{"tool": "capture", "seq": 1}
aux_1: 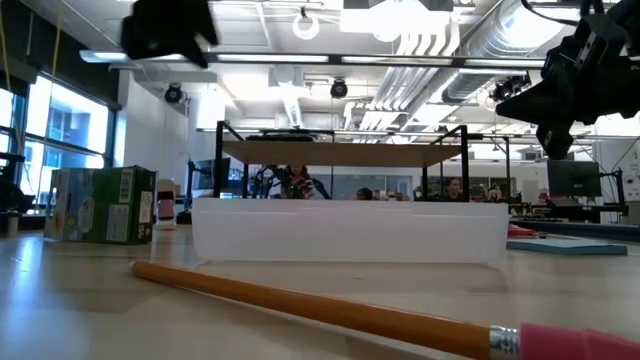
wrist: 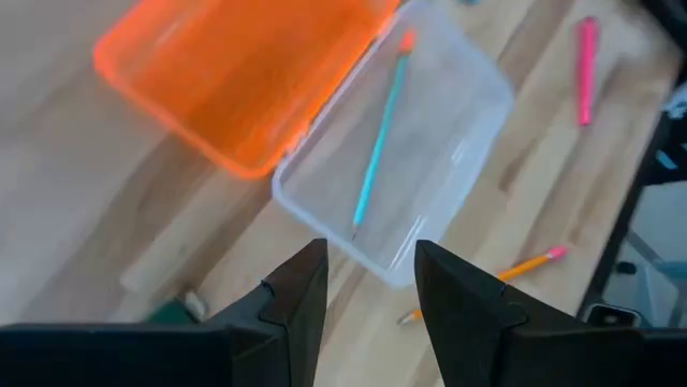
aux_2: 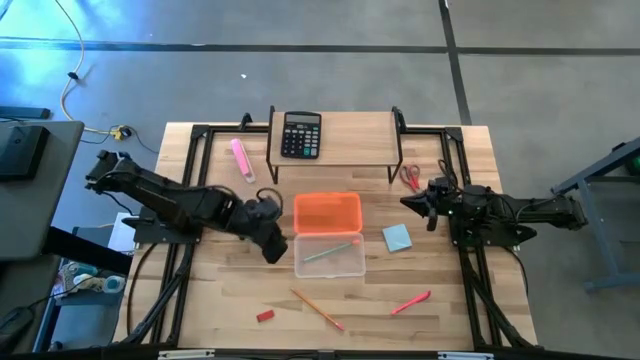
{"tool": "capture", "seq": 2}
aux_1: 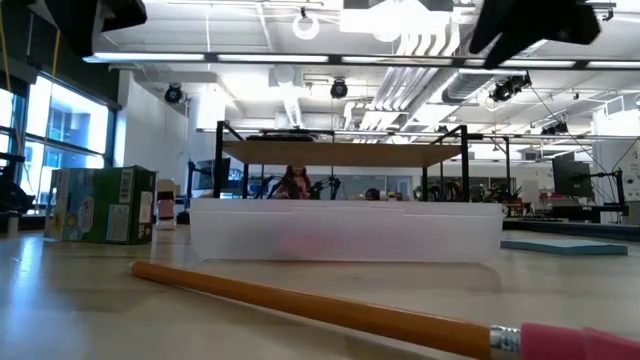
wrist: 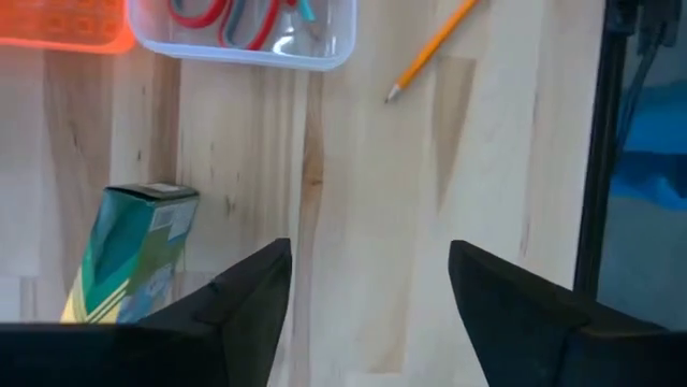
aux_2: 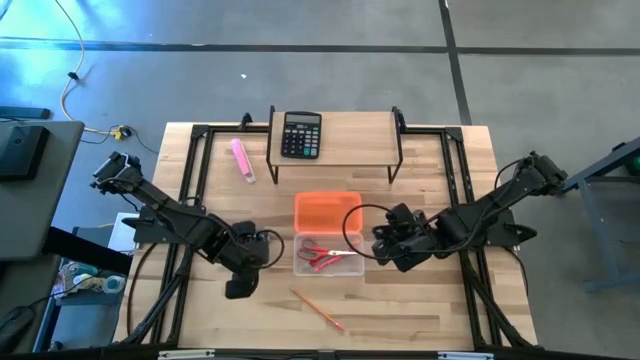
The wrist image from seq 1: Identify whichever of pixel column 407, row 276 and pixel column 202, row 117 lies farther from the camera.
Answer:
pixel column 407, row 276
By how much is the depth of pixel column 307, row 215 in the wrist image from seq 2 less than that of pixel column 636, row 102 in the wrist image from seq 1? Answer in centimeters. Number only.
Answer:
18.5
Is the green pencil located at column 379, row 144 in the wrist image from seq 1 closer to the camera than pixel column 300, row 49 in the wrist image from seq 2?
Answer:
No
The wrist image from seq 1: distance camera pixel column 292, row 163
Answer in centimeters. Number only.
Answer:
28.3
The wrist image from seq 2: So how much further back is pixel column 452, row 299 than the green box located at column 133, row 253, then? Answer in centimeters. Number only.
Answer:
10.5
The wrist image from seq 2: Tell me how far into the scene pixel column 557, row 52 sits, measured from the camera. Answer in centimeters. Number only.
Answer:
27.2
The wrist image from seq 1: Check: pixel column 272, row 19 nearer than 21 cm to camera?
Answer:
No
